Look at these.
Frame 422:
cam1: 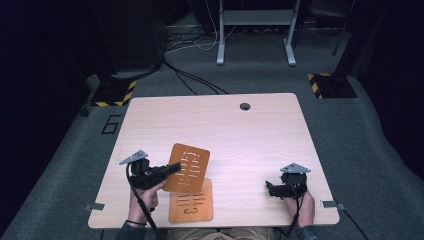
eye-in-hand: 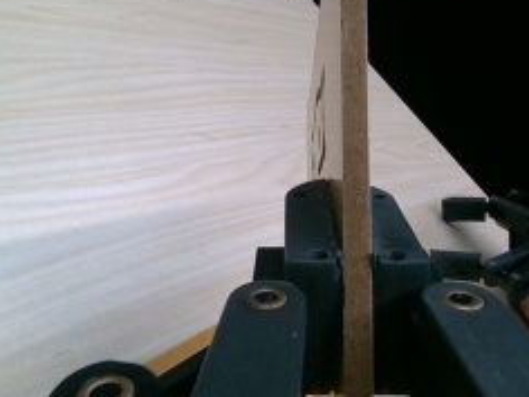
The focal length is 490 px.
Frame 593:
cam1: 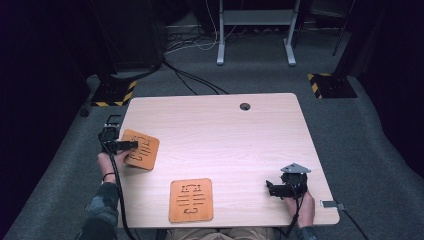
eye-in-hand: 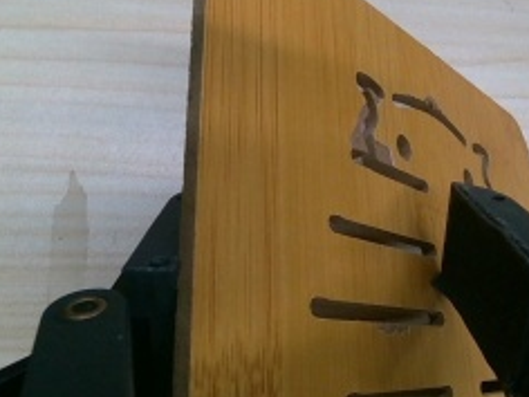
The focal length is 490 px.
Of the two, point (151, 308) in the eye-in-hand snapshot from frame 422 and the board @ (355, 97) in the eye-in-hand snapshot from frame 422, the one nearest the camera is the board @ (355, 97) in the eye-in-hand snapshot from frame 422.
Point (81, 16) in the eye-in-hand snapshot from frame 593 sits 17 centimetres from the camera.
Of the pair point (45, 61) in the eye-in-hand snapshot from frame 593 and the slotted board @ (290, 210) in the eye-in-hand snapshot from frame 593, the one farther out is point (45, 61) in the eye-in-hand snapshot from frame 593.
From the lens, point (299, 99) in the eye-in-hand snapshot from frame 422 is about 47 centimetres away.
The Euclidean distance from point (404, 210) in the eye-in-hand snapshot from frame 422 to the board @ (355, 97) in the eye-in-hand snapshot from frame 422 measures 37 centimetres.
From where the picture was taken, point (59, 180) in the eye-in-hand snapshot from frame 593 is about 15 centimetres away.
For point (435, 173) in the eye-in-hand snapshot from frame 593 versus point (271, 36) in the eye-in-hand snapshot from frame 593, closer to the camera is point (271, 36) in the eye-in-hand snapshot from frame 593.
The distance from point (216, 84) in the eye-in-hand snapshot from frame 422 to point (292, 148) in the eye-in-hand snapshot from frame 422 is 9 centimetres.
